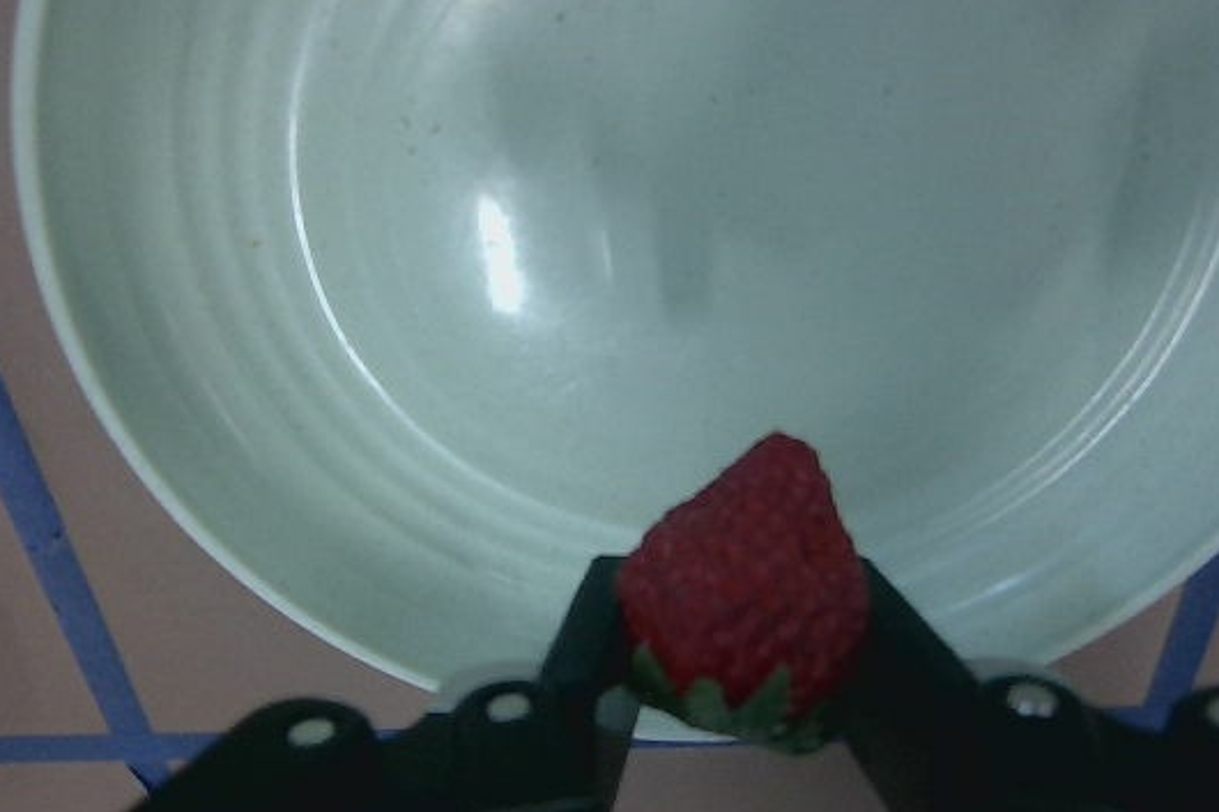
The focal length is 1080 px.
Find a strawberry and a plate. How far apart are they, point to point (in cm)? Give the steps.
Strawberry: at (744, 590), depth ≈ 12.6 cm
Plate: at (488, 164), depth ≈ 16.3 cm
Gap across the image ≈ 6.7 cm
Depth gap = 16.3 - 12.6 = 3.7 cm
Distance = sqrt(gap across the image^2 + depth gap^2) = sqrt(6.7^2 + 3.7^2) = 7.7 cm
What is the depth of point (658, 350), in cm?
18.2
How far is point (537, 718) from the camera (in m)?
0.106
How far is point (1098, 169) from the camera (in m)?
0.164
